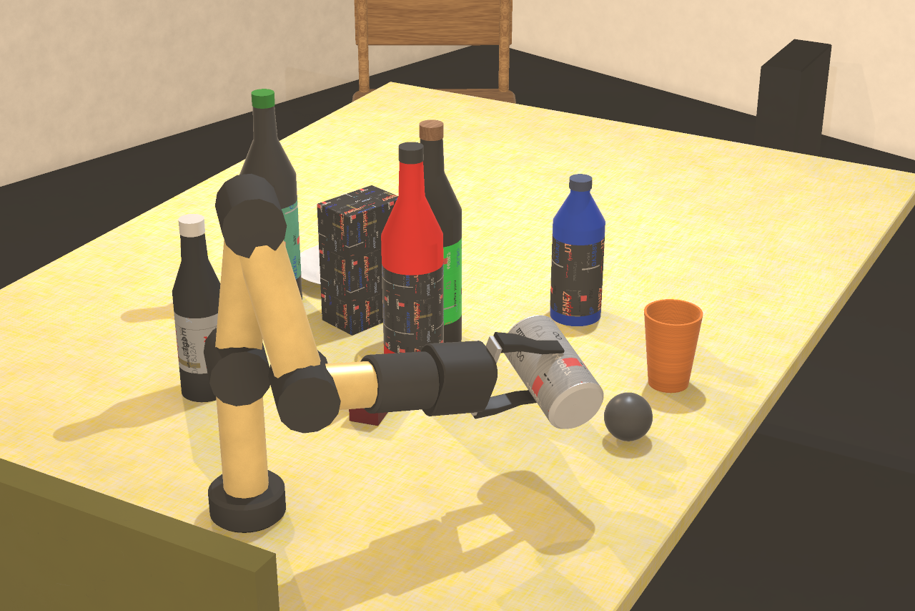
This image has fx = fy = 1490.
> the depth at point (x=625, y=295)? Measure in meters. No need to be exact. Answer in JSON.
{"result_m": 2.1}
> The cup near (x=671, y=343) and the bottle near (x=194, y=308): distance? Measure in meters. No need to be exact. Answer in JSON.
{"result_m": 0.6}
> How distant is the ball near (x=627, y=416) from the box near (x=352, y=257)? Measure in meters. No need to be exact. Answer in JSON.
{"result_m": 0.4}
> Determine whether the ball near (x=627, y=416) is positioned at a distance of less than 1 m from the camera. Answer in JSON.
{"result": false}
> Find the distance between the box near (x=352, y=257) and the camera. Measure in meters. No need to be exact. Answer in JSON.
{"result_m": 1.9}
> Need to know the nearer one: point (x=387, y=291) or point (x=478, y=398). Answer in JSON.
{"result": "point (x=478, y=398)"}
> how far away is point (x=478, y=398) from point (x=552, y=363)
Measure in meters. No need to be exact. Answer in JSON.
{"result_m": 0.1}
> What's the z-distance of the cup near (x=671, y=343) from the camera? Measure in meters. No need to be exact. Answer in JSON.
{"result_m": 1.8}
